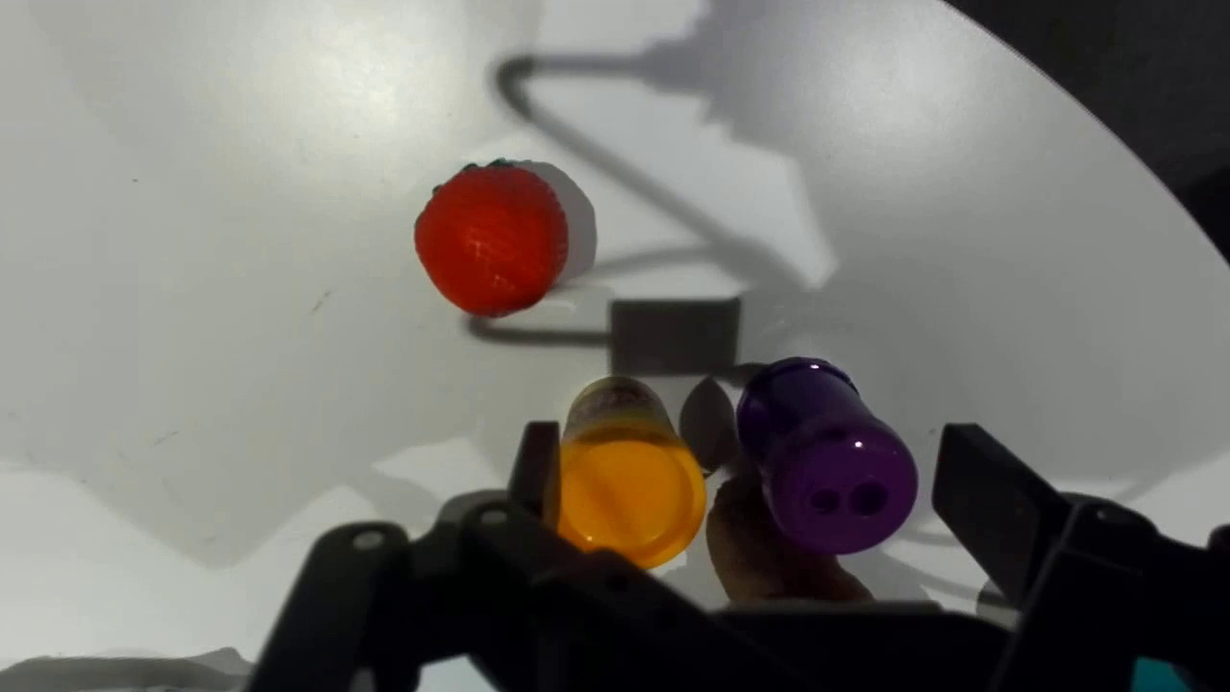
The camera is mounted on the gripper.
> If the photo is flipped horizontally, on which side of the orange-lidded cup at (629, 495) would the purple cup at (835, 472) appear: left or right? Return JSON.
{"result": "left"}
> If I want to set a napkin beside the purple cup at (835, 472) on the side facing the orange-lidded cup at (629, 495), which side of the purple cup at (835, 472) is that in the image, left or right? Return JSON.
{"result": "left"}
